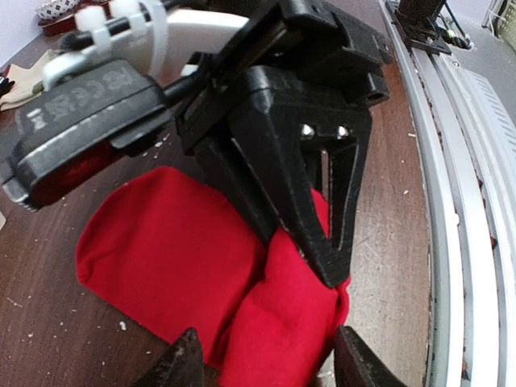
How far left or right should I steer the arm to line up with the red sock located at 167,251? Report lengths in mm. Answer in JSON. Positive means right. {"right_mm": -51}
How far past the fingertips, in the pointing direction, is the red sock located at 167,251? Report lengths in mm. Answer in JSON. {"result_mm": 43}
